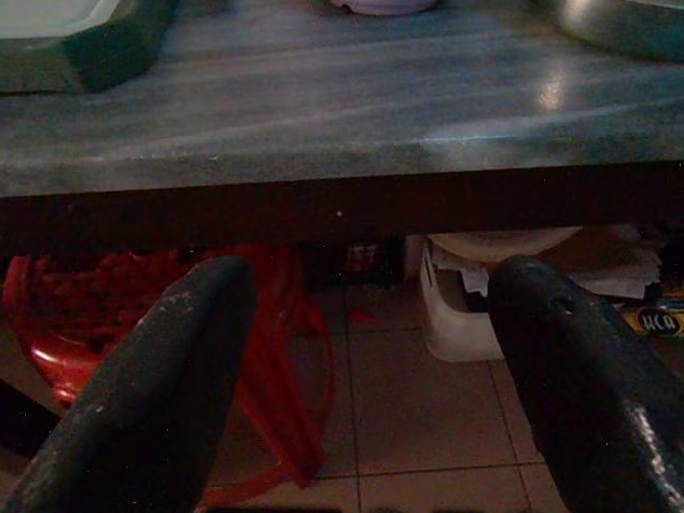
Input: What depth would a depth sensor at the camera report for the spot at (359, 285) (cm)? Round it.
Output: The z-distance from the camera to the spot at (359, 285) is 96 centimeters.
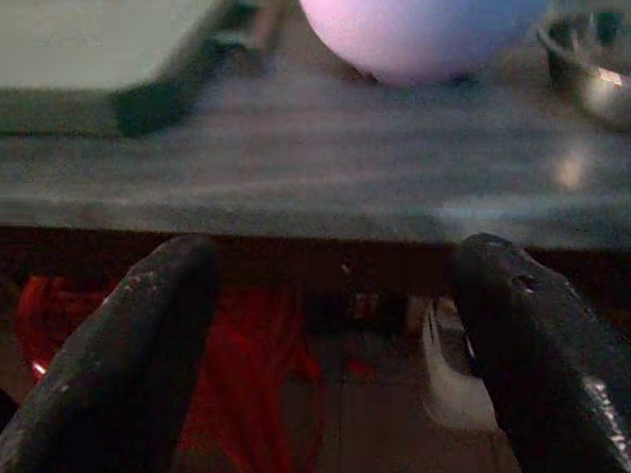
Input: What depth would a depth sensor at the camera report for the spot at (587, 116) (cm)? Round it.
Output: The z-distance from the camera to the spot at (587, 116) is 22 centimeters.
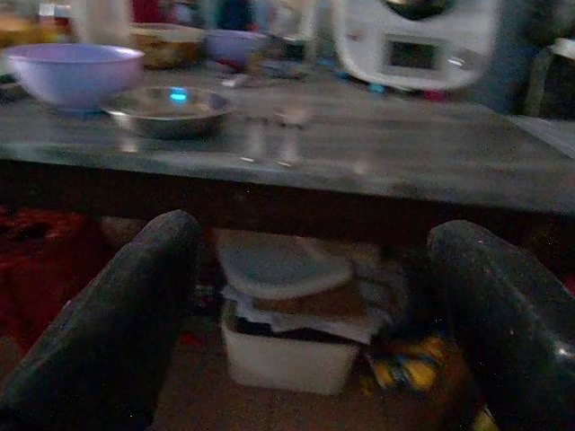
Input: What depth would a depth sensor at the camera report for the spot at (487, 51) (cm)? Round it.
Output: The z-distance from the camera to the spot at (487, 51) is 65 centimeters.
